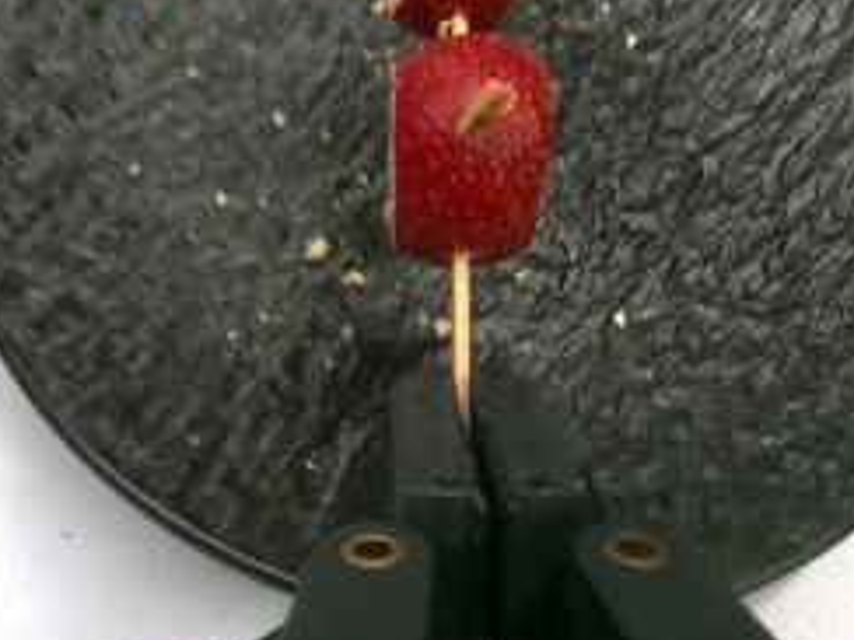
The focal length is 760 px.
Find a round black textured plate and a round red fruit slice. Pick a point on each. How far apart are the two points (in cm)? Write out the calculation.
Round black textured plate: pixel (733, 309), depth ≈ 15.3 cm
Round red fruit slice: pixel (470, 82), depth ≈ 9.2 cm
Difference across the image ≈ 6.4 cm
Depth difference = 15.3 - 9.2 = 6.1 cm
Straight-line distance = √(difference across the image² + depth difference²) = √(6.4² + 6.1²) = 8.8 cm
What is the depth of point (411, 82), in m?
0.095
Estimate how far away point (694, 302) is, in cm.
15.4
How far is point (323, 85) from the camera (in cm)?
16.6
